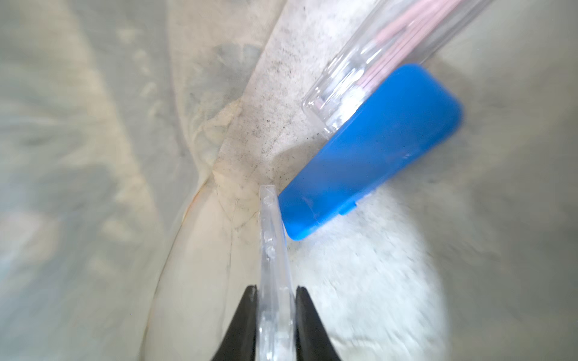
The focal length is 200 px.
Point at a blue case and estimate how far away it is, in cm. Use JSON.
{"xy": [410, 114], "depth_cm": 10.6}
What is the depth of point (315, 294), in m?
0.17
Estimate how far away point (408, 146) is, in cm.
11.0
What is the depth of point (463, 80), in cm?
10.0
